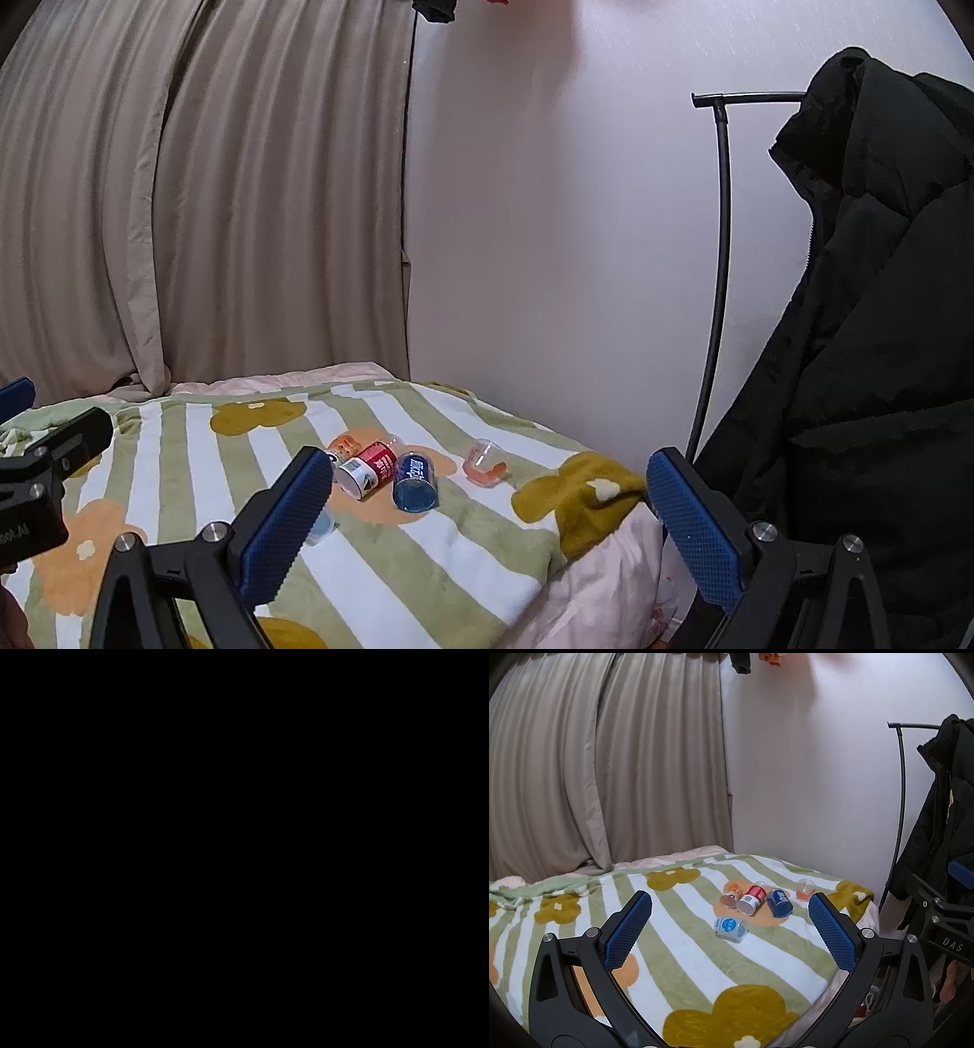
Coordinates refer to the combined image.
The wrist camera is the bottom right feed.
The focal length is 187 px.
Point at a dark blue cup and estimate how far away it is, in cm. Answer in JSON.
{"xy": [779, 902], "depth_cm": 51.3}
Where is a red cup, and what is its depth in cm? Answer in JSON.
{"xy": [752, 899], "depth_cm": 55.3}
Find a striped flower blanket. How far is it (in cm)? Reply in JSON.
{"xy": [683, 963], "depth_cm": 35.5}
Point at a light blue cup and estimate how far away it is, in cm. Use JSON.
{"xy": [730, 928], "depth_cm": 43.3}
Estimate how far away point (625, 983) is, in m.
0.267
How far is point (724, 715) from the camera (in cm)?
127.8
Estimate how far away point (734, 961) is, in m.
0.367
